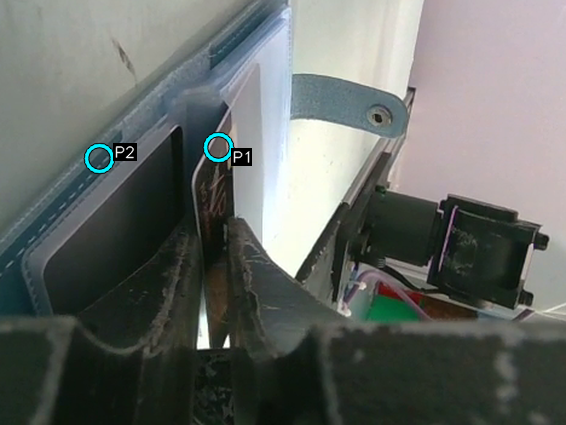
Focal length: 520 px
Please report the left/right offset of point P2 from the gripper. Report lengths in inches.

left: 0.9in

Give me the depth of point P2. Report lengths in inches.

about 4.4in

